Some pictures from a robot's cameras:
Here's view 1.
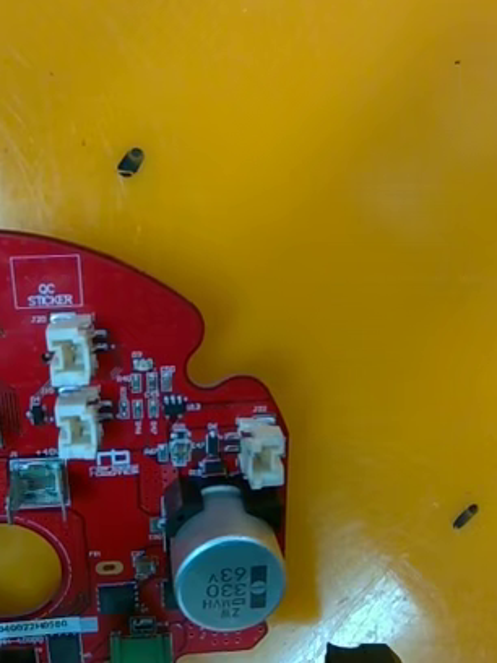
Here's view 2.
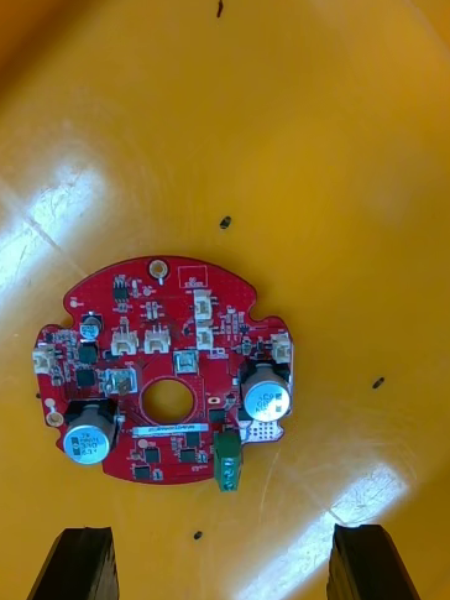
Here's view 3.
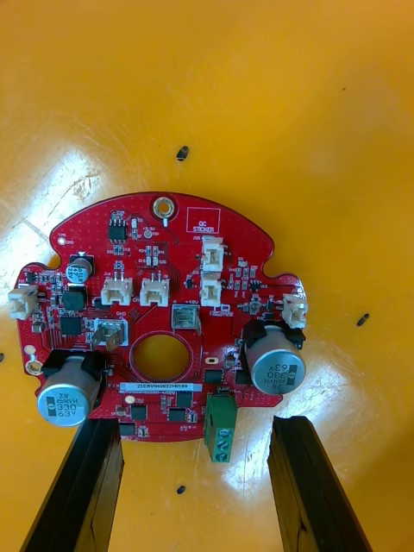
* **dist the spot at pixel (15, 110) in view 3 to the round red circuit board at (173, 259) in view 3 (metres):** 0.07
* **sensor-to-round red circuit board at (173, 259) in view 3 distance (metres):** 0.10
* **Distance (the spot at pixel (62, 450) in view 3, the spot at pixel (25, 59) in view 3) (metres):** 0.13
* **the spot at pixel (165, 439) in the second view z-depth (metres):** 0.18
